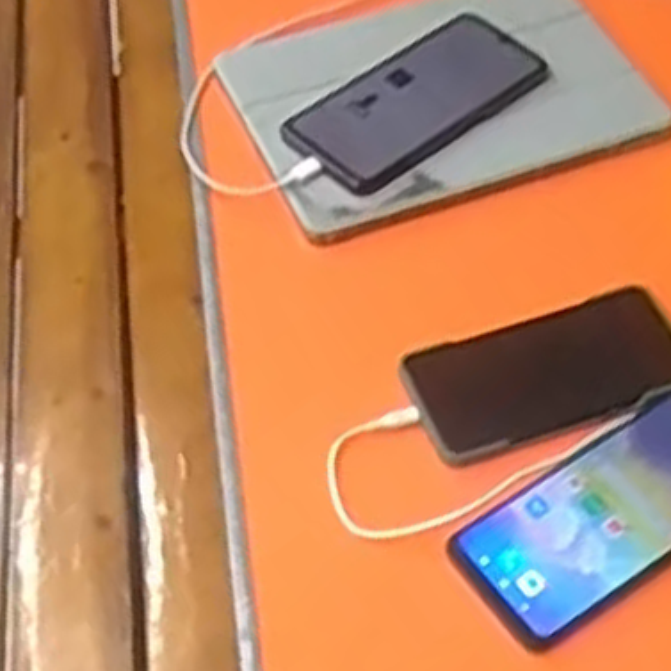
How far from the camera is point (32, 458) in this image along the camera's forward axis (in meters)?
1.113

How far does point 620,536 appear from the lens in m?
0.625

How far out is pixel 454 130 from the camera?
31.67 inches

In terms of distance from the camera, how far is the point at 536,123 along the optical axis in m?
0.807

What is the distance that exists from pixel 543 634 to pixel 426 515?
0.287 feet

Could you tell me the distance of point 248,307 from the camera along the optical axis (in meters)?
0.749

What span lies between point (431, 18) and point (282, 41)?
0.325 feet

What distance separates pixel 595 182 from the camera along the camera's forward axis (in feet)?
2.556

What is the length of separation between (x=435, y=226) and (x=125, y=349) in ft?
1.546

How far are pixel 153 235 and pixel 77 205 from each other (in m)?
0.103

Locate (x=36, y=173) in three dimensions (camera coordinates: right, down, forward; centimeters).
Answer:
(-29.4, -15.9, 129.5)

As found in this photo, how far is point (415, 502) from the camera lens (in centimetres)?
65.0

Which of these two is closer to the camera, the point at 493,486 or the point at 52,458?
the point at 493,486

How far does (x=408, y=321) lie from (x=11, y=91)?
2.529 ft

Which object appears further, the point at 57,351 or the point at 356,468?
the point at 57,351

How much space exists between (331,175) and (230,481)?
0.217 metres

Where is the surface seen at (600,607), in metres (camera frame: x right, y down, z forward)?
(0.128, 0.131, 0.605)

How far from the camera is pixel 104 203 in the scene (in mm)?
1287

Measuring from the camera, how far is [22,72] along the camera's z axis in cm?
137.2

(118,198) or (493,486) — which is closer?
(493,486)

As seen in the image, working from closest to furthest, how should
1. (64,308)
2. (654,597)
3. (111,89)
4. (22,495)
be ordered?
(654,597) < (22,495) < (64,308) < (111,89)

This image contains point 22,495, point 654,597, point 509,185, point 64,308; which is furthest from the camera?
point 64,308

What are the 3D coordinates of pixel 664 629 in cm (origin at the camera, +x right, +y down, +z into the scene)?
(15.6, 13.9, 59.3)
